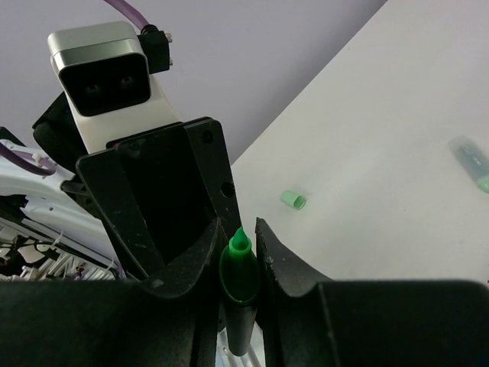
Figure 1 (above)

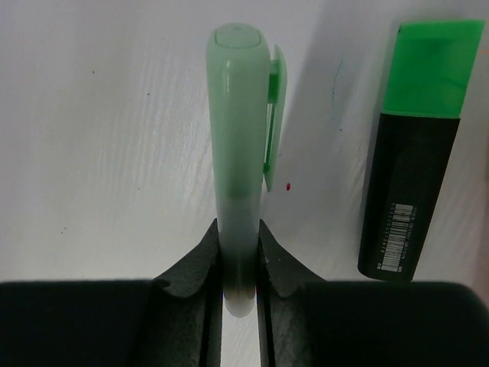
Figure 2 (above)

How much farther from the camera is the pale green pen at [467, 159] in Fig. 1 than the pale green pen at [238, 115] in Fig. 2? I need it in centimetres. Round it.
28

